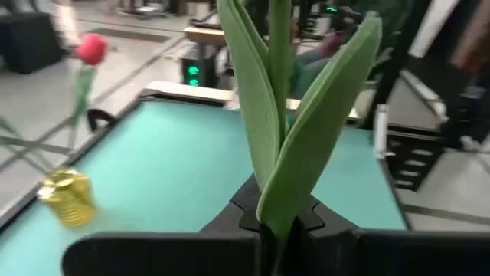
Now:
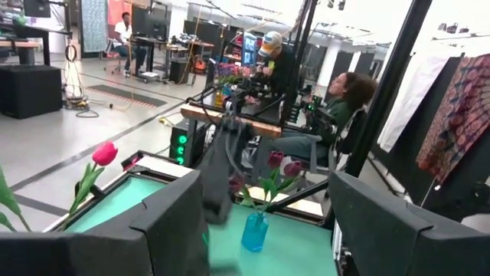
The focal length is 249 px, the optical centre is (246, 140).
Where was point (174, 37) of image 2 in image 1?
out of view
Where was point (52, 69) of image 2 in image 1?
[43, 15]
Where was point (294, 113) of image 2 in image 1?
[310, 24]
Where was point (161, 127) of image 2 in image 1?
[169, 64]
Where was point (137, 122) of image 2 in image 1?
[144, 61]
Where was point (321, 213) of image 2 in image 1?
[355, 115]
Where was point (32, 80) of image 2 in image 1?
[25, 29]
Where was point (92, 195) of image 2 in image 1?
[104, 122]
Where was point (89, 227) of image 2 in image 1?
[110, 151]
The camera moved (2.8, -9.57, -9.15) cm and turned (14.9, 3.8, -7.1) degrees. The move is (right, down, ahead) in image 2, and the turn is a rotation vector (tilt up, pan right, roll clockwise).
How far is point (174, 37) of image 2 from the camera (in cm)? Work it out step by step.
Same point in image 1: out of view, so can't triangulate
Depth ≈ 536.1 cm
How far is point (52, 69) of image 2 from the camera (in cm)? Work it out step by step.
Same point in image 1: (43, 15)
Lens distortion: small
Corrected for the turn = (43, 15) rotated by (-14.9, -3.8, 7.1) degrees = (50, 61)
Shift in y = 61 - 69 = -8 px, too small to triangulate
Depth ≈ 320.0 cm
